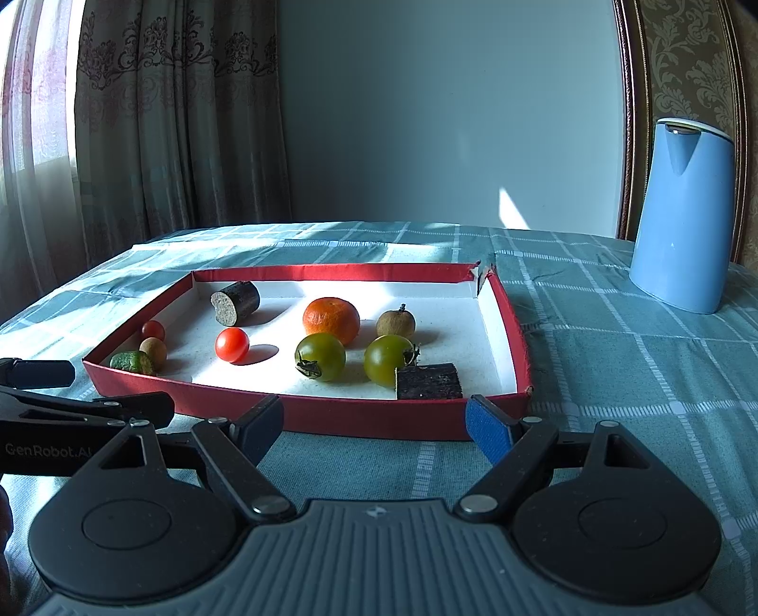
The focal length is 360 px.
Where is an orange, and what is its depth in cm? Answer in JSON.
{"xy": [332, 315], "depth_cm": 26.1}
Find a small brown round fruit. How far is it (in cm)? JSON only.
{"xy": [154, 347], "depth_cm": 24.2}
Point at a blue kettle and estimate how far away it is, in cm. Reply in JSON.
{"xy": [669, 266], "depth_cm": 31.3}
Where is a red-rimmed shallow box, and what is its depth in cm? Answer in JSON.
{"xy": [467, 323], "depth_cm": 29.6}
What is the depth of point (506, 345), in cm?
23.9
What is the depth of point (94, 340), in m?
0.296
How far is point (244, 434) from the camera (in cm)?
9.1
